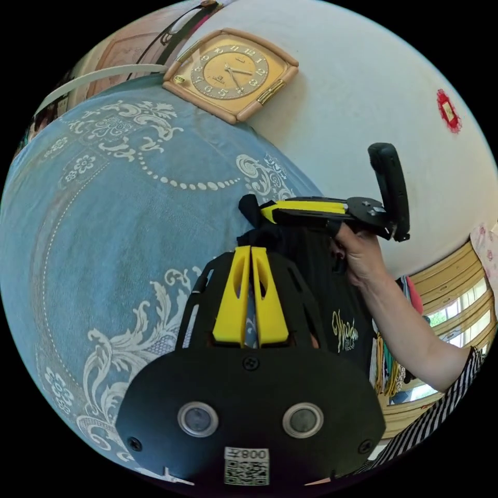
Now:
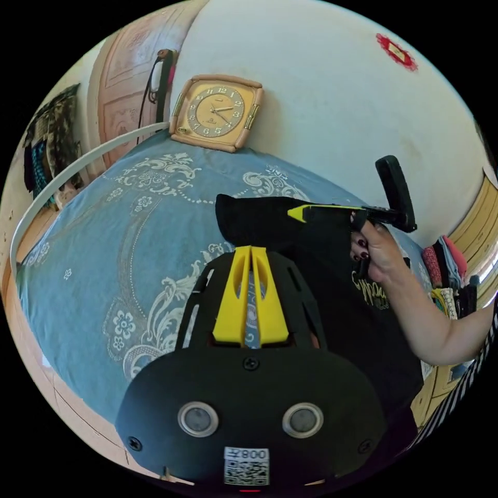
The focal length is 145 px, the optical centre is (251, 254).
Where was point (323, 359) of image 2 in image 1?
on the gripper
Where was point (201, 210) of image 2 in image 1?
[163, 197]
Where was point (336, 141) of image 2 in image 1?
[346, 156]
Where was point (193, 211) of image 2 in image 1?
[150, 197]
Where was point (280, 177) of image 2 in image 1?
[279, 174]
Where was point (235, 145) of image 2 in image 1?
[237, 116]
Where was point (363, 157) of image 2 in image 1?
[364, 183]
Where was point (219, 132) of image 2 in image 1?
[223, 95]
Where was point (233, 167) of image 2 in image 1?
[227, 141]
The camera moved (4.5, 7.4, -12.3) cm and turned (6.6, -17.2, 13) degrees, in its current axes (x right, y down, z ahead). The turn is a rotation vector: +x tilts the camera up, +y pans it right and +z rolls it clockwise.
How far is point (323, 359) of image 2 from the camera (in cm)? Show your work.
Match in image 1: it moves with the camera, so can't triangulate
Depth ~ 4.6 cm
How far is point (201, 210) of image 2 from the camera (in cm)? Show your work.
Match in image 1: (163, 197)
Lens distortion: too large to triangulate
Depth ~ 33.9 cm
